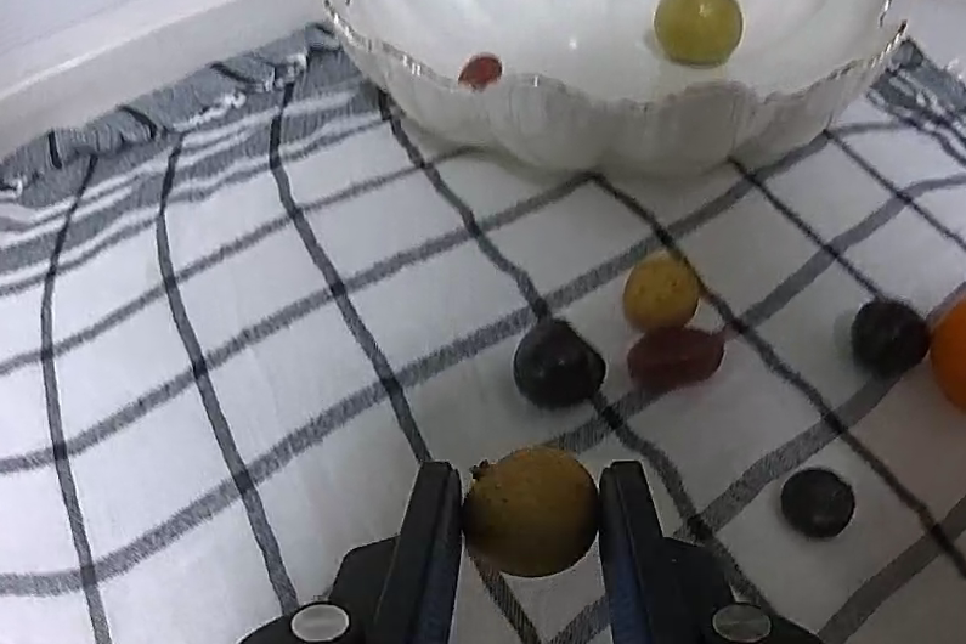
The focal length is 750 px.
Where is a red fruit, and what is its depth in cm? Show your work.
Position in the image: (674, 352)
Edge pixels: (626, 367), (725, 345)
Apparent size = √((725 − 626)² + (367 − 345)²) = 101 px
Physical size ≈ 3.4 cm
Depth = focal length × physical size ÷ apparent size = 750 × 3.4 ÷ 101 = 25.2 cm
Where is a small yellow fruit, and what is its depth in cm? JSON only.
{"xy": [532, 510], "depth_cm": 11.5}
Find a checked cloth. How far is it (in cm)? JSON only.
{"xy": [77, 393], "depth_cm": 24.8}
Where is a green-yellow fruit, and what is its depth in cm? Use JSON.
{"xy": [699, 22], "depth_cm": 36.3}
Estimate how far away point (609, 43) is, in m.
0.406
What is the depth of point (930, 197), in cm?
31.4
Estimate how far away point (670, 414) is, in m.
0.236
